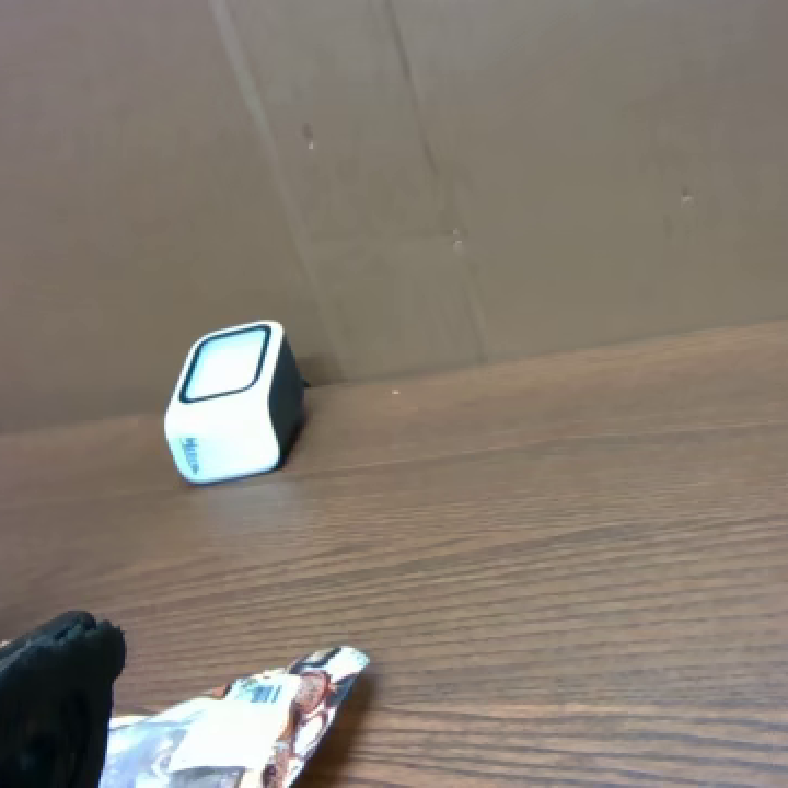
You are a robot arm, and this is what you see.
Left of the end effector or right of it, where's the snack bag at pixel [233, 740]?
Left
In the wrist cam view, is the snack bag at pixel [233, 740] up or down from where the gripper points, and by how much? Give it in inches.
7.0 inches down
Suppose you drive the end effector forward by 6.9 inches. Would you still come up short of the snack bag at pixel [233, 740]? Return a boolean.
False
